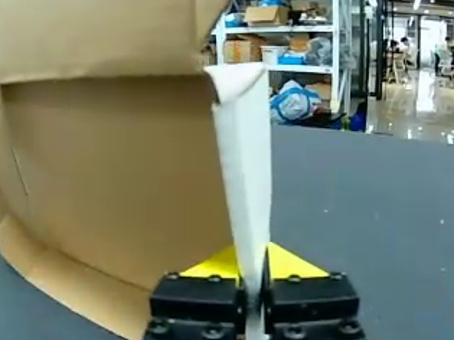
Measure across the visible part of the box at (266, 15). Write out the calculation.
Physical size ≈ 38.2 cm
Opposite edges: (245, 15), (287, 15)
Size in pixels = 287 − 245 = 42 px
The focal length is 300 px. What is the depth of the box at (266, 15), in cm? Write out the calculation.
Distance from the camera = focal length × physical size ÷ size in pixels = 300 × 38.2 ÷ 42 = 272.9 cm
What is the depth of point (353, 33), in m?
2.752
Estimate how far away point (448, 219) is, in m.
0.251
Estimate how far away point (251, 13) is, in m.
2.649
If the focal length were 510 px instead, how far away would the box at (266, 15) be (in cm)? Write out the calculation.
Distance from the camera = focal length × physical size ÷ size in pixels = 510 × 38.2 ÷ 42 = 463.9 cm
